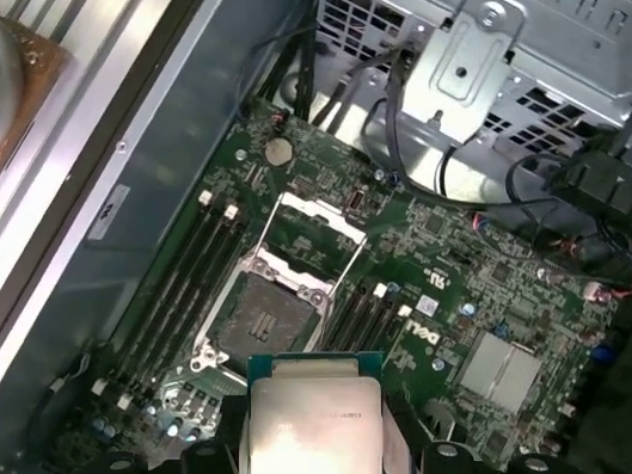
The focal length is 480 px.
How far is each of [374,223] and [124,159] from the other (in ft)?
0.645

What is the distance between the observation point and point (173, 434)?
1.052ft

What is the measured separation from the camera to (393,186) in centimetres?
34.5

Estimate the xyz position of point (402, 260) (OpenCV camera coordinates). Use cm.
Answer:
(6.1, 1.7, 34.3)

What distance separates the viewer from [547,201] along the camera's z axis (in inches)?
12.90

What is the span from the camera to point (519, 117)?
0.320m

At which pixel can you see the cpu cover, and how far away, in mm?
[316,228], 341 mm

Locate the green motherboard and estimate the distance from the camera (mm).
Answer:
(448, 283), 343 mm

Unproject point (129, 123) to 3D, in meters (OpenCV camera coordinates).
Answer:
(-0.076, -0.046, 0.189)

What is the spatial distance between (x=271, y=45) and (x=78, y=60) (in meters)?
0.156

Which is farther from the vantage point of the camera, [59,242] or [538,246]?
[538,246]

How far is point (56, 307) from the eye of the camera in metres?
0.224

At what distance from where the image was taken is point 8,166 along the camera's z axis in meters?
0.351

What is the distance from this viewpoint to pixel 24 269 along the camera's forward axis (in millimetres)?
183

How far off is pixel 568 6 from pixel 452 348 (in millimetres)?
225

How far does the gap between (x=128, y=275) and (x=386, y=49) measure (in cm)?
22.9

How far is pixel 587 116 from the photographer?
11.00 inches

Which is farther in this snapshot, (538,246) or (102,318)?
(538,246)

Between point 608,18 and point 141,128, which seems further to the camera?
point 608,18
